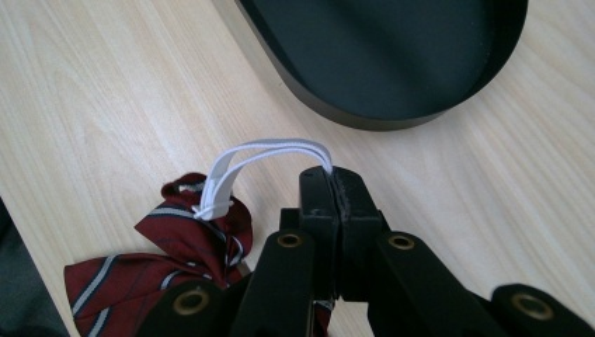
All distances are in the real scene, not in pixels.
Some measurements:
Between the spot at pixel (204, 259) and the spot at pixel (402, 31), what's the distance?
Roughly 19.0 cm

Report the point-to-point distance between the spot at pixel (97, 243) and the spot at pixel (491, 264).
Roughly 24.5 cm

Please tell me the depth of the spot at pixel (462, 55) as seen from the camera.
Roughly 19.7 cm

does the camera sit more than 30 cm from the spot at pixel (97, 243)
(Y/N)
N

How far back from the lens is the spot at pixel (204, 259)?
Roughly 17.7 cm

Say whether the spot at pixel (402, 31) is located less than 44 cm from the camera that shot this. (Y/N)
Y

